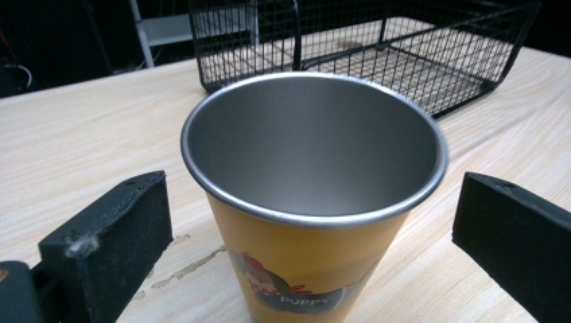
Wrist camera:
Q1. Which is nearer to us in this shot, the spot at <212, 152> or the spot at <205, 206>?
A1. The spot at <212, 152> is nearer.

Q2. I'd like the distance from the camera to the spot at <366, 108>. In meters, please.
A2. 0.125 m from the camera.

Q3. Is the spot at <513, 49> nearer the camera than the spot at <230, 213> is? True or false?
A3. False.

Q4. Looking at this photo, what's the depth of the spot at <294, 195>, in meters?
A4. It's 0.154 m away.

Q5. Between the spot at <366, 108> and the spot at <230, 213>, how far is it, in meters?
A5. I get 0.079 m.

